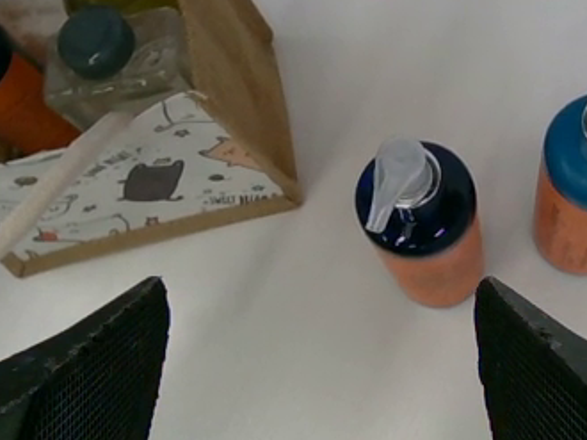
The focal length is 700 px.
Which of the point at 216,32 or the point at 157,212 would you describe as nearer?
the point at 216,32

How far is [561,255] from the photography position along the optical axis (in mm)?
384

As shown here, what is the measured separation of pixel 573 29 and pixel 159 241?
1.052ft

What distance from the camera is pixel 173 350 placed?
469 mm

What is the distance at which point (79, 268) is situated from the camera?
50.8 centimetres

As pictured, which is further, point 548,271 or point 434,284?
point 548,271

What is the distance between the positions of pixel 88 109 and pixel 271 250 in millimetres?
164

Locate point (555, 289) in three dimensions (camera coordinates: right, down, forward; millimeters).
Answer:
(158, 42, 411)

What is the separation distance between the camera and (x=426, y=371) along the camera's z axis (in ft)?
1.373

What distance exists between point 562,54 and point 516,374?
1.291ft

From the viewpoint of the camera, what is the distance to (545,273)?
1.362 ft

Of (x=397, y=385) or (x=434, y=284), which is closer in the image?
(x=434, y=284)

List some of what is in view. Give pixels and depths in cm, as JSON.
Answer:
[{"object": "dark cap", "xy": [100, 43], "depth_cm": 33.1}]

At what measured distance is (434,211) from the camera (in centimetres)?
29.8

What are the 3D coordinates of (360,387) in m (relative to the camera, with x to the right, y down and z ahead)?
(0.041, 0.101, 0.427)

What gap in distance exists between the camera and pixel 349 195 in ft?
1.531

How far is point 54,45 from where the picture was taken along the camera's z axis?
36.3 centimetres
